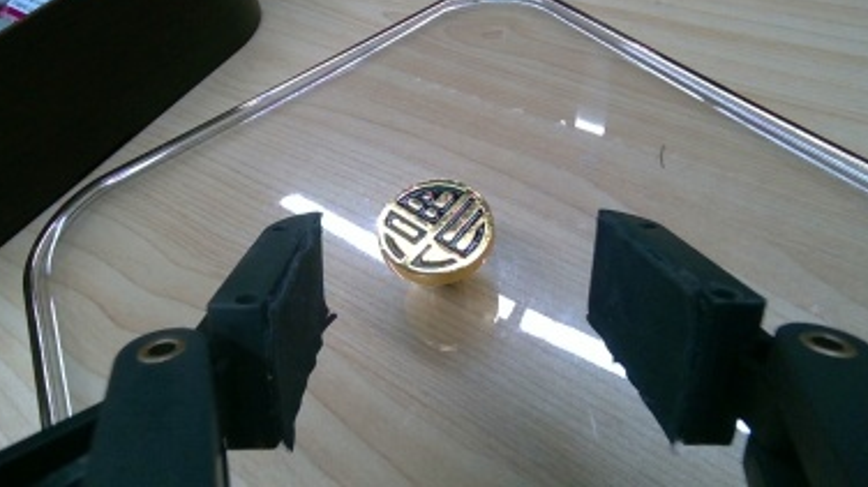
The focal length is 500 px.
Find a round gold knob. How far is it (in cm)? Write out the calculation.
Location: (437, 218)
Edge pixels: (379, 233), (492, 233)
Apparent span = 492 - 379 = 113 px
Physical span ≈ 3.1 cm
Distance = focal length × physical span / apparent span = 500 × 3.1 / 113 = 13.7 cm
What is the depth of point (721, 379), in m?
0.07
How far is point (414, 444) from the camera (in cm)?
13.6
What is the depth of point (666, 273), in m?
0.08
